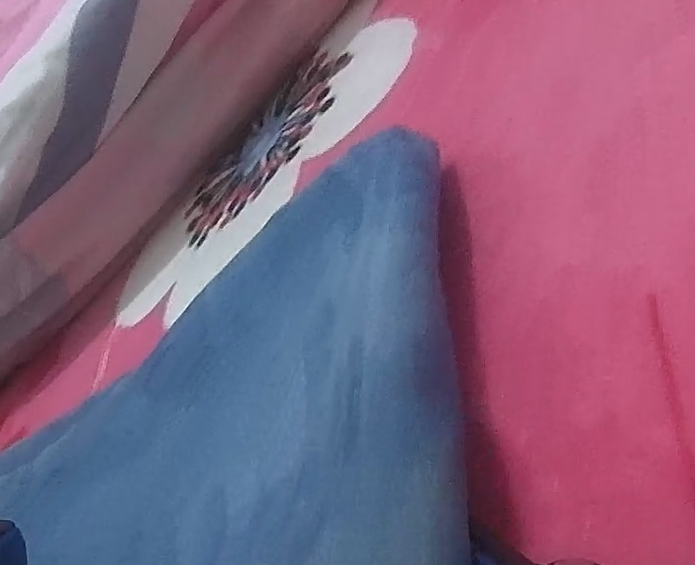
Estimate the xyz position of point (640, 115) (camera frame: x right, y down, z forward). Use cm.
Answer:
(8.5, -4.8, 19.4)

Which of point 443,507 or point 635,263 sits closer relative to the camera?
point 443,507

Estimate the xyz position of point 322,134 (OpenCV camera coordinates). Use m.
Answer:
(-0.011, -0.075, 0.368)

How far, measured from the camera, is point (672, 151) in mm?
175

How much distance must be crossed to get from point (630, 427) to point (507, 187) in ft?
0.338

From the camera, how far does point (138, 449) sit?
26.2 centimetres

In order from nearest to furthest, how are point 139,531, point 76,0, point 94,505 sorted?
point 139,531
point 94,505
point 76,0

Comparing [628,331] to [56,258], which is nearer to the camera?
[628,331]

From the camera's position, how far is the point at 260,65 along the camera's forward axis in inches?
17.38

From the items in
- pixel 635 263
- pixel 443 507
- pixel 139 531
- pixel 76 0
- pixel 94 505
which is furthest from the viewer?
pixel 76 0

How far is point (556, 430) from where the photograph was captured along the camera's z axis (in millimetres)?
148

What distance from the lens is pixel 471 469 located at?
158 mm

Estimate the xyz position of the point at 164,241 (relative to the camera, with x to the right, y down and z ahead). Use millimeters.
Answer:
(-118, -27, 464)

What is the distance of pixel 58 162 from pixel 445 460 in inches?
13.67

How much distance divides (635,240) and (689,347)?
38mm

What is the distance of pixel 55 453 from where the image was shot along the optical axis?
0.313 metres

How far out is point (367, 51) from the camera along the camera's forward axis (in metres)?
0.395

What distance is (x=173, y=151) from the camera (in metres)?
0.446

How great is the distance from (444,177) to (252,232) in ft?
0.438

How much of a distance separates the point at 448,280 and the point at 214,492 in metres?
0.093

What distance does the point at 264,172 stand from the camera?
402 mm

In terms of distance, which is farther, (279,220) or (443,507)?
(279,220)

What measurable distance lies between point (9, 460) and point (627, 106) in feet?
1.078
